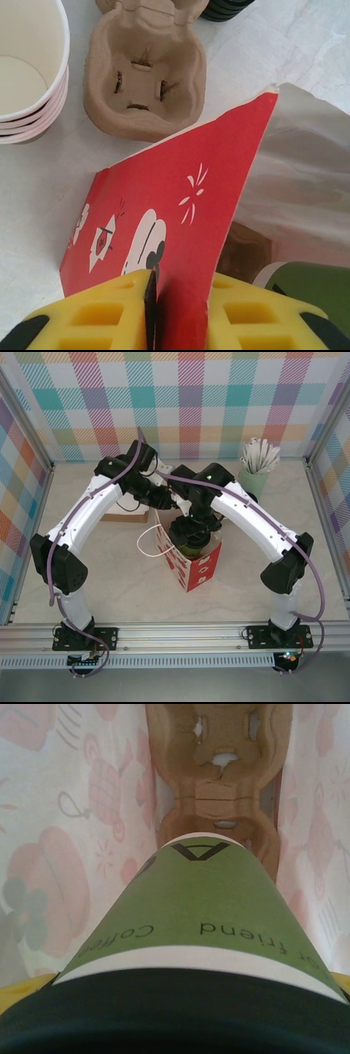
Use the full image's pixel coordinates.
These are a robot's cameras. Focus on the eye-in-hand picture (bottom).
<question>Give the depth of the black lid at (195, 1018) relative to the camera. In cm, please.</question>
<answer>~4.8 centimetres.</answer>
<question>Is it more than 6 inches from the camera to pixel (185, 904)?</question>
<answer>No.</answer>
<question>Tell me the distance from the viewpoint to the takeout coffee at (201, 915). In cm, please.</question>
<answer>~7.2 centimetres.</answer>
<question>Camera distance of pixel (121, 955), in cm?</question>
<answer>~6.3 centimetres.</answer>
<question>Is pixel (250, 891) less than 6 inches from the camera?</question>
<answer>Yes.</answer>
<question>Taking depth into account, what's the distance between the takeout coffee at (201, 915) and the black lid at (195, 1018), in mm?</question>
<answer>~28 millimetres.</answer>
